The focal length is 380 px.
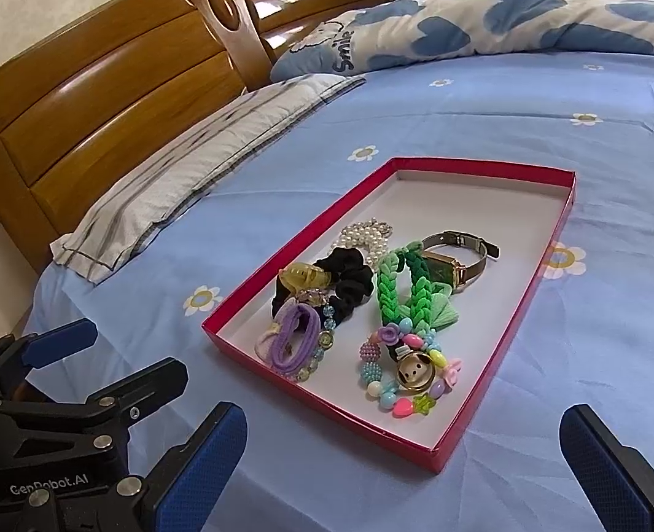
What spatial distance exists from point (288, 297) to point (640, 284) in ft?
0.858

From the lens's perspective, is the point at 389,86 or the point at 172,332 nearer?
the point at 172,332

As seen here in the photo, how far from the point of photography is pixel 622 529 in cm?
4.9

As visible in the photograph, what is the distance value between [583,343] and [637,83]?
0.604 metres

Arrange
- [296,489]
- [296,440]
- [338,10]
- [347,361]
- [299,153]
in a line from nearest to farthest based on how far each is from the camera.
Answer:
[296,489], [296,440], [347,361], [299,153], [338,10]

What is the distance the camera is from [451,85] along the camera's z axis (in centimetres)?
65.7

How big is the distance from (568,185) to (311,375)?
28.1 cm

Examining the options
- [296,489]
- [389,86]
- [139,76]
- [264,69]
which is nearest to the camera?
[296,489]

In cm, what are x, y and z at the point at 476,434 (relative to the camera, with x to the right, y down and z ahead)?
(7.6, 8.8, 17.2)

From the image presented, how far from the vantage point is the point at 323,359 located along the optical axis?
10.12 inches

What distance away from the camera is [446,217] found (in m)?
0.337

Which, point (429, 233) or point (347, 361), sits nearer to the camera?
point (347, 361)

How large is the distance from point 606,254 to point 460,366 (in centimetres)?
15.2

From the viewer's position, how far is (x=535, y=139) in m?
0.402

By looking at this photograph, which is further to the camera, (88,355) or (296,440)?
(88,355)

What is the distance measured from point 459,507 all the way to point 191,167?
0.679m

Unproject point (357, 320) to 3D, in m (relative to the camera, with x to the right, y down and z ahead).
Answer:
(0.022, 0.040, 0.276)

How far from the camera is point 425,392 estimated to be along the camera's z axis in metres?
0.205

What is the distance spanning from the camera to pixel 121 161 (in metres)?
0.895

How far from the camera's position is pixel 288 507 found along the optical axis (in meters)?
0.177

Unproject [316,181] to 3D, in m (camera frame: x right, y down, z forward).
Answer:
(-0.016, -0.115, 0.509)

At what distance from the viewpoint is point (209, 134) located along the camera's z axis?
76.6 centimetres

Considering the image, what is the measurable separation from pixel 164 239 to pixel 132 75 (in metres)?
0.651
